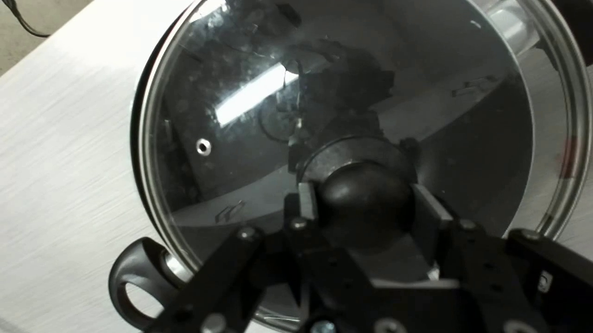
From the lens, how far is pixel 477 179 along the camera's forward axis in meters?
0.213

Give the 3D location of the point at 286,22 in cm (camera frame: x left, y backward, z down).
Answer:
(0.7, -19.4, -8.3)

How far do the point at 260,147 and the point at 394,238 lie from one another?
0.327 feet

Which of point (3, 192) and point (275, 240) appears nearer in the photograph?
point (275, 240)

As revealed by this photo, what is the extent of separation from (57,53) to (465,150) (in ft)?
1.121

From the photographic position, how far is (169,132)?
8.34 inches

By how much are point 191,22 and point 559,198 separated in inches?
9.74

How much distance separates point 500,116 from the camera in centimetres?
20.5

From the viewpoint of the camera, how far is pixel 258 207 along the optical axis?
0.227m

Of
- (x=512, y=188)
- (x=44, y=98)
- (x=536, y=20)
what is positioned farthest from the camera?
(x=44, y=98)

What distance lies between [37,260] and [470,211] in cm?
45.8

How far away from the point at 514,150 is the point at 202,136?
0.192m

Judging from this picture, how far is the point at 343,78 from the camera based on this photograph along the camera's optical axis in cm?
20.2

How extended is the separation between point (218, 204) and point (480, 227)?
157 millimetres

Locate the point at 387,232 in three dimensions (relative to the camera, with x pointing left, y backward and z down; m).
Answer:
(-0.041, -0.157, 0.030)

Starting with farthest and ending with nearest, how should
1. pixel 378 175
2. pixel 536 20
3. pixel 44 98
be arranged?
1. pixel 44 98
2. pixel 536 20
3. pixel 378 175

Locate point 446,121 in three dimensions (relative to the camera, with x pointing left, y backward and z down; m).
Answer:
(-0.091, -0.208, -0.029)

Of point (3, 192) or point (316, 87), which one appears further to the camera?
point (3, 192)

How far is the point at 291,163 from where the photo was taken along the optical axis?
21.2cm

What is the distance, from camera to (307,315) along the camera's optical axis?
102 millimetres

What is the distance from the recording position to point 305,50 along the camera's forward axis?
0.649ft

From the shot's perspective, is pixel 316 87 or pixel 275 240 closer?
pixel 275 240

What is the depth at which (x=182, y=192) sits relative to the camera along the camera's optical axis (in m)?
0.224
